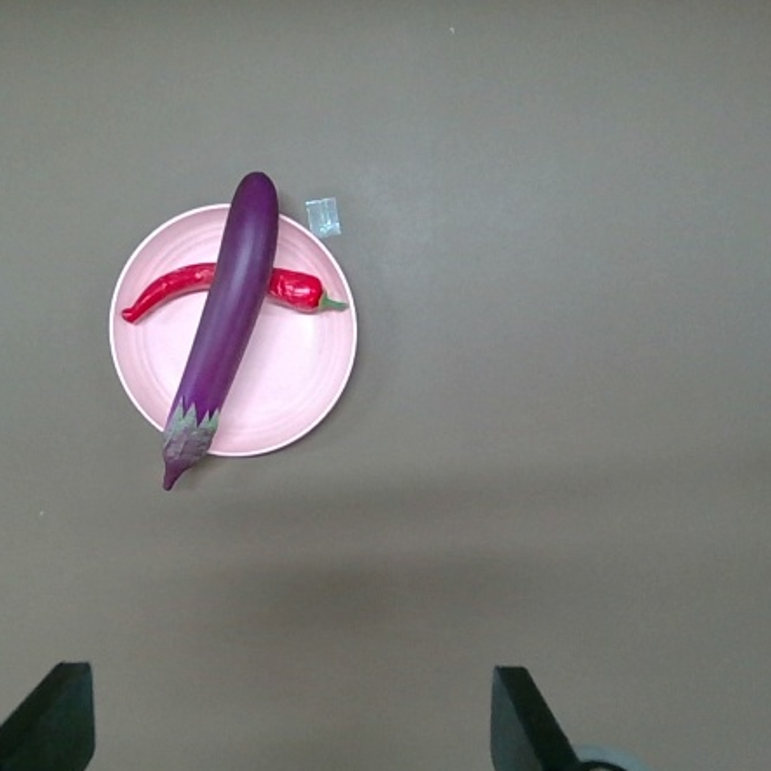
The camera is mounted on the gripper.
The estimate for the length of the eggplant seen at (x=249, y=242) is 234 millimetres.
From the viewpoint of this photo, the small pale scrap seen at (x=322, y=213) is 543 millimetres away.
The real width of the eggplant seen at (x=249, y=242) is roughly 38 millimetres.
